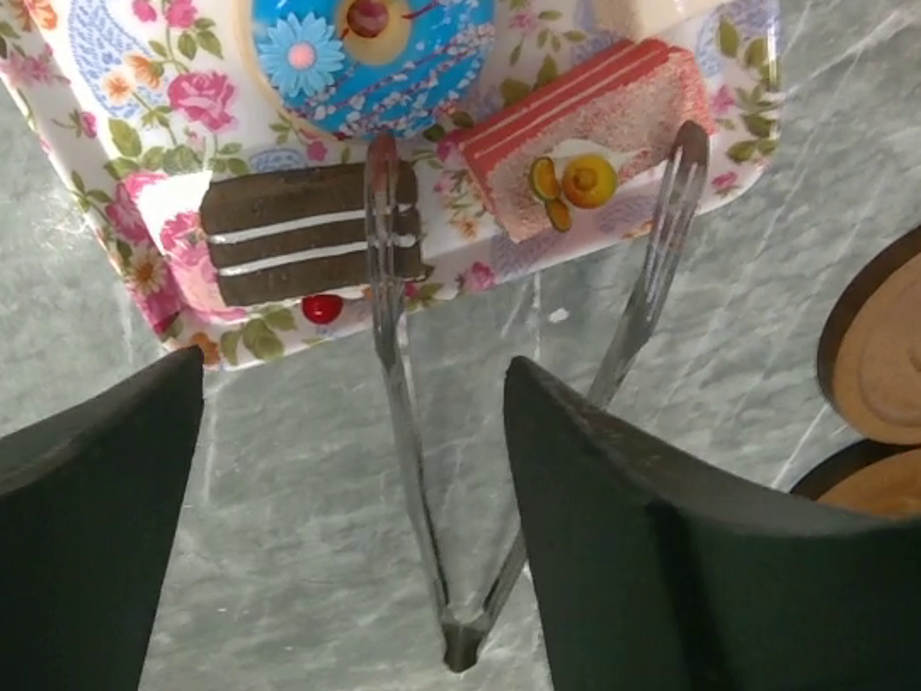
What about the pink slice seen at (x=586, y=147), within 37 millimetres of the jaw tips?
No
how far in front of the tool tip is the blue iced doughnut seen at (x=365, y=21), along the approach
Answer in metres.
0.08 metres
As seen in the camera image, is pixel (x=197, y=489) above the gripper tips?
No
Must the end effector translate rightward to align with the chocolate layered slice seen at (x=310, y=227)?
No
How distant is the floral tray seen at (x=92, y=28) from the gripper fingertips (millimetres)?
125 millimetres
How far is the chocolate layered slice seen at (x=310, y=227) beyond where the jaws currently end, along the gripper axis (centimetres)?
6 centimetres
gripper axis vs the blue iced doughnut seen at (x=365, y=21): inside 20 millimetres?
No
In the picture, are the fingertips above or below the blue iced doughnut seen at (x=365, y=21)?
Below
